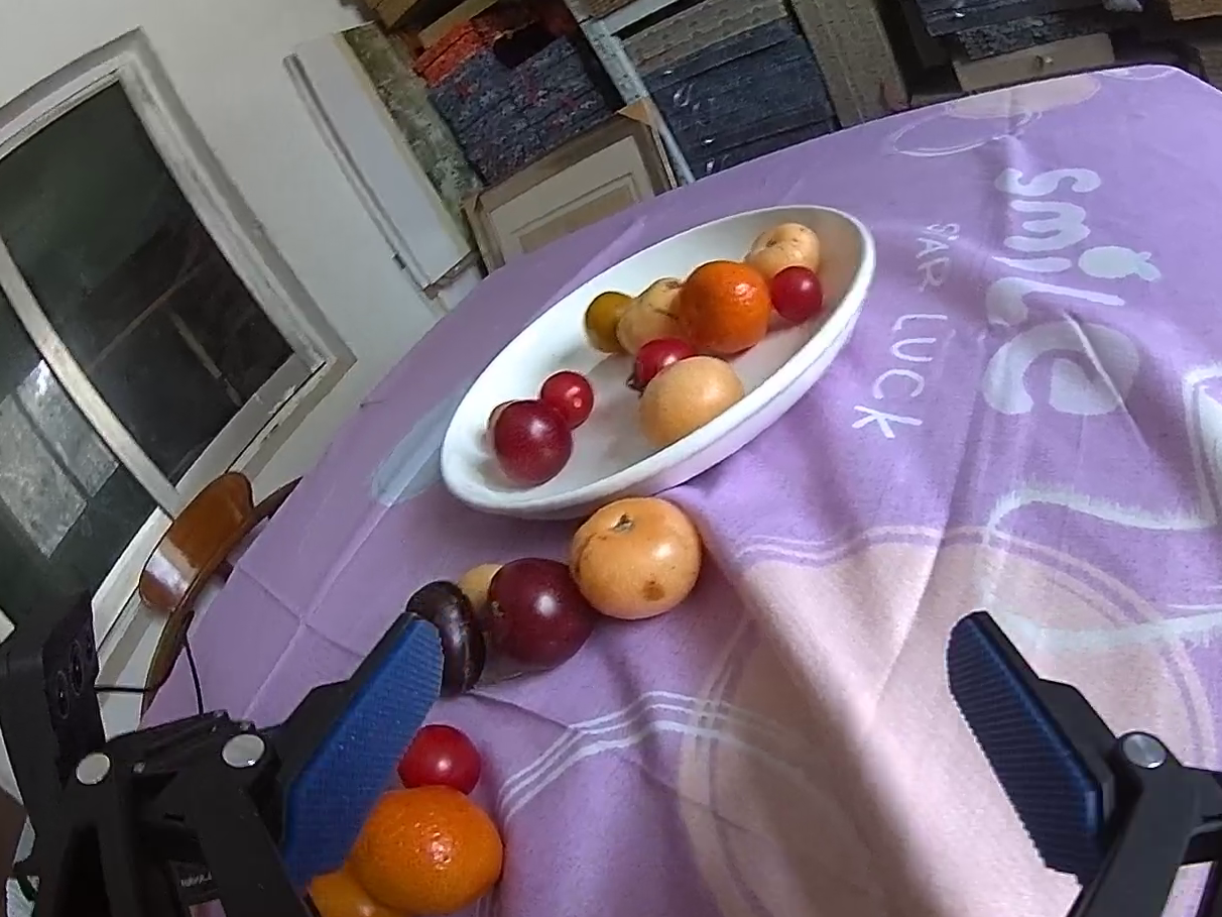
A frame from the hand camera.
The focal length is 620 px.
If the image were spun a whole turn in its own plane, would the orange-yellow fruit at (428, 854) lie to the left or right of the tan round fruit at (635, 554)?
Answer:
Left
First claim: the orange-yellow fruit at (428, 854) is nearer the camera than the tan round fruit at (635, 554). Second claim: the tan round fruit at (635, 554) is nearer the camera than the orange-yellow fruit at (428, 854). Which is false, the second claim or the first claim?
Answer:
The second claim
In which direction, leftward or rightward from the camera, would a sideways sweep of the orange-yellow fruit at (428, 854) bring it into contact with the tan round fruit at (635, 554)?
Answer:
Rightward
